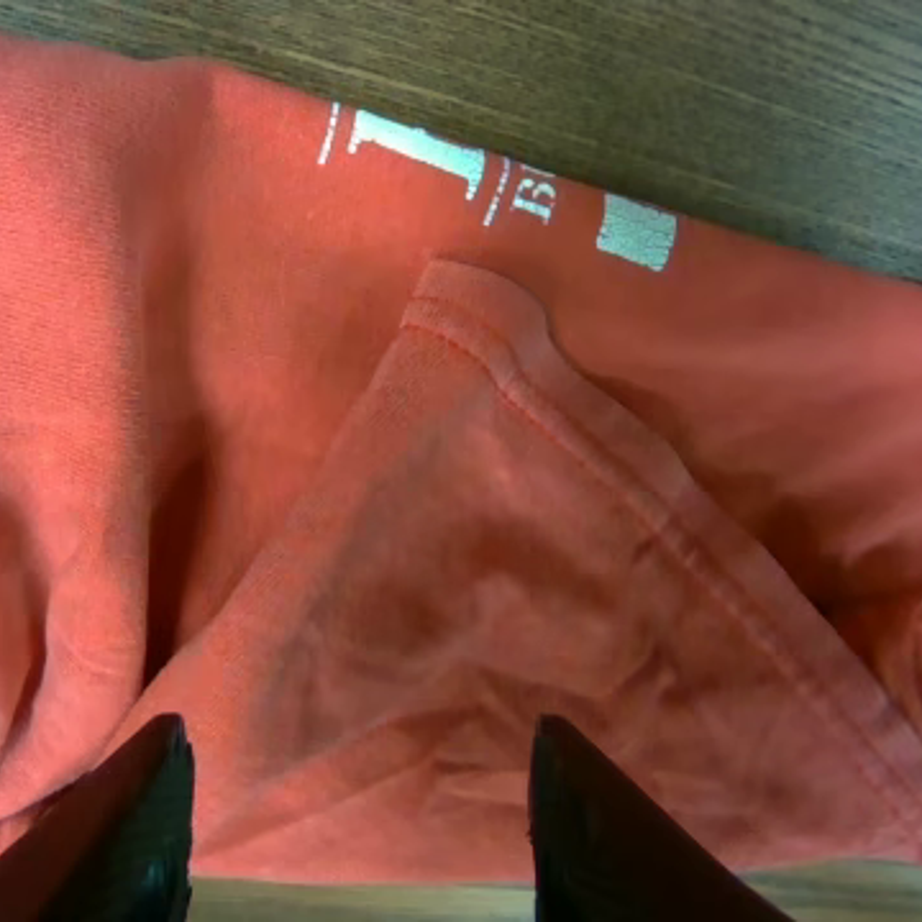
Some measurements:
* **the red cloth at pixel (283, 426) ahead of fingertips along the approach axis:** 3 inches.
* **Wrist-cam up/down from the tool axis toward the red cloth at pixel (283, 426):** Up.
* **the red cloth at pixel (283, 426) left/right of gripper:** Left.
